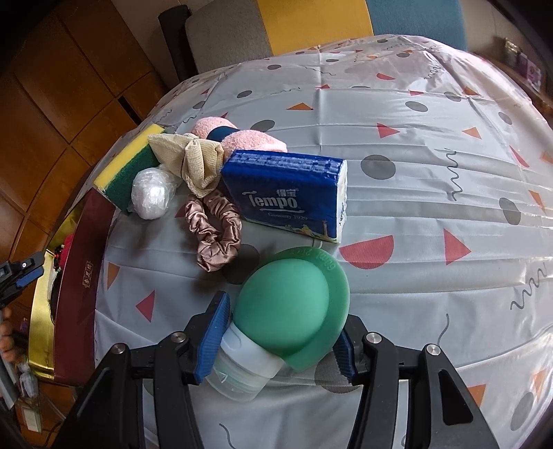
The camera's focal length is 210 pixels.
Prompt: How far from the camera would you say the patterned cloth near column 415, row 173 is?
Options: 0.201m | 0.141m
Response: 0.141m

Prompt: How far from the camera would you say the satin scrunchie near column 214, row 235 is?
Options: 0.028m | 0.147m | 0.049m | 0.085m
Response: 0.147m

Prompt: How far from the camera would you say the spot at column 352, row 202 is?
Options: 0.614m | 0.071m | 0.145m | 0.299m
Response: 0.145m

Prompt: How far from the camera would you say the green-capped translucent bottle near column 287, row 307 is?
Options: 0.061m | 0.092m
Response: 0.092m

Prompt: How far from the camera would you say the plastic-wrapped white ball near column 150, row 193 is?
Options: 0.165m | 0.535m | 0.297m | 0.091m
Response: 0.165m

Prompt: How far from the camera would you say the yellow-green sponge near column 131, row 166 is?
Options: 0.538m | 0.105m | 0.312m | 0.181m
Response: 0.181m

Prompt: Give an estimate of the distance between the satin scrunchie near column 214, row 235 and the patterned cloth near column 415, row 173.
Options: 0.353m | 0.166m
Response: 0.166m

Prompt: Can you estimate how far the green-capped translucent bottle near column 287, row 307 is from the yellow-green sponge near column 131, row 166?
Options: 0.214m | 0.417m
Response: 0.214m

